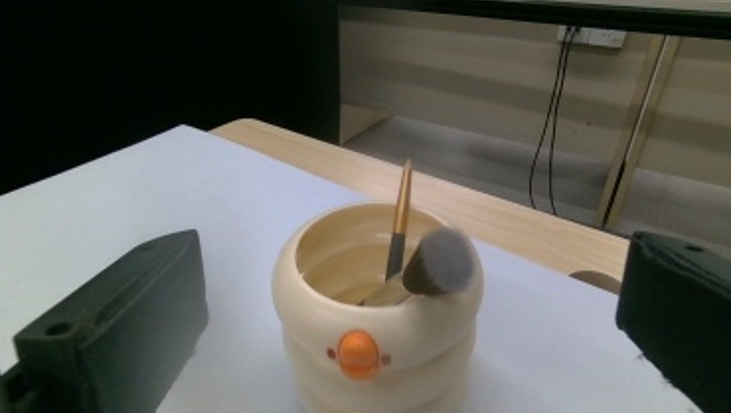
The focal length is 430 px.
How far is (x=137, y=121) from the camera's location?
115.9cm

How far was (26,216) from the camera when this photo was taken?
42.5cm

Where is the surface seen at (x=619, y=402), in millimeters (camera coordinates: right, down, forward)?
(144, 111, 237)

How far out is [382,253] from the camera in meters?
0.256

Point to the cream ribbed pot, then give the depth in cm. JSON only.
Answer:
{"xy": [378, 336], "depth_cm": 17.0}

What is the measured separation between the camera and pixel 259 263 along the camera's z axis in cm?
35.2

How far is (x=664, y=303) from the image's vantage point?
7.6 centimetres

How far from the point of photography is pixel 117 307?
0.212ft

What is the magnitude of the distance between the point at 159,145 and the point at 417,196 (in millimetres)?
339

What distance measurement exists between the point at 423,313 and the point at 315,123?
134.6 cm

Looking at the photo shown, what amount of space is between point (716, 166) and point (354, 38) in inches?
48.64

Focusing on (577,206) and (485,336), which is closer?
(485,336)

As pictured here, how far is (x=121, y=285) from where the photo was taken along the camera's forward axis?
6.9 centimetres

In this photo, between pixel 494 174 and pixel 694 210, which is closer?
pixel 694 210

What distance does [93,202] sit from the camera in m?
0.441

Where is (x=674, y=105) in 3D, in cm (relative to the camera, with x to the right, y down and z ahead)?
(85.4, -27.9, 116.8)

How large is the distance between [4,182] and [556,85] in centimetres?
144.8

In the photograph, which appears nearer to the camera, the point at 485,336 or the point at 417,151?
the point at 485,336
